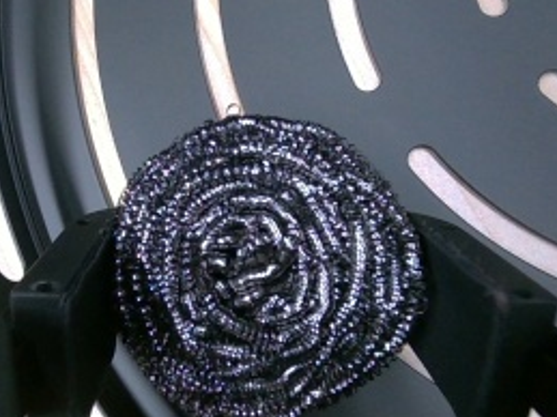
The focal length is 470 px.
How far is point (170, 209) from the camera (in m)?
0.074
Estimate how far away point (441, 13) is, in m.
0.131
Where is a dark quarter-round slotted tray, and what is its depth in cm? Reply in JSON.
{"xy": [508, 125], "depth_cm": 12.6}
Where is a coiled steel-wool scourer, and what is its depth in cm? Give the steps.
Location: (272, 295)
Edges: (131, 349), (387, 187)
Span in the image = sqrt((387 - 131)^2 + (349 - 187)^2) = 303 px
Physical span ≈ 4.8 cm
Depth = focal length * physical span / span in the image = 470 * 4.8 / 303 = 7.4 cm
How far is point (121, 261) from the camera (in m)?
0.077
